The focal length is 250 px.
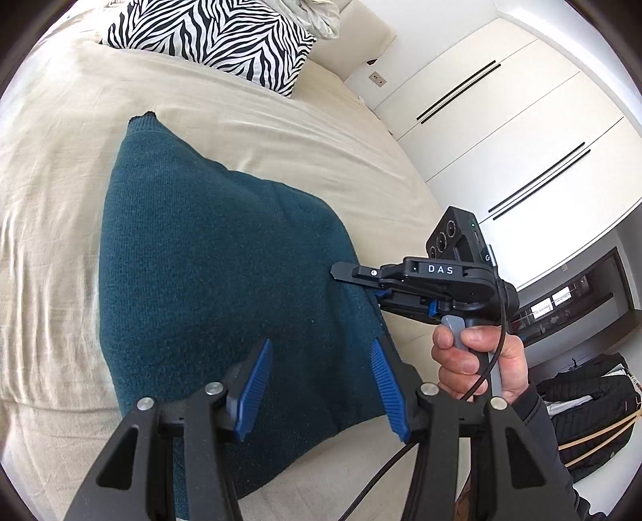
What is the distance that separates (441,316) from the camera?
0.191 meters

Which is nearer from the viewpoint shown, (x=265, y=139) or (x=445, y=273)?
(x=445, y=273)

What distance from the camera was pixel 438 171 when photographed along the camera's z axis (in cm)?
158.7

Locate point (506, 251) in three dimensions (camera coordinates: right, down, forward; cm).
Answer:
(120.2, -16.9, 126.8)

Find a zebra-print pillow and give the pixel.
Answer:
(225, 36)

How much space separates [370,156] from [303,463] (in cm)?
68.5

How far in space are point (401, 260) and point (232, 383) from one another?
1.320 ft

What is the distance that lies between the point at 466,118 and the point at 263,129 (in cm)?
183.0

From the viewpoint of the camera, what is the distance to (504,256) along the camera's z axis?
4.201 feet

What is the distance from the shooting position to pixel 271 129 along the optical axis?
1.203 ft

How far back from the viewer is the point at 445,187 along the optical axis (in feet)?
5.125

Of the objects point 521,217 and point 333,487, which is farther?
point 521,217

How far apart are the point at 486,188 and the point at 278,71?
59.25 inches

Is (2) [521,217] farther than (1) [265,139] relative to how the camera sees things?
Yes

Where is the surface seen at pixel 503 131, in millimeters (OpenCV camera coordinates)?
(1284, -1028, 1153)

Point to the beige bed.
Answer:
[52,200]

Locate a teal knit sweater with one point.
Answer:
[209,256]

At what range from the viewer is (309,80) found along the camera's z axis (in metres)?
0.774

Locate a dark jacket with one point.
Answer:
[590,408]

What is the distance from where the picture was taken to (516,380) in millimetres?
145

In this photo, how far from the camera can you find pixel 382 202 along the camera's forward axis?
506 mm
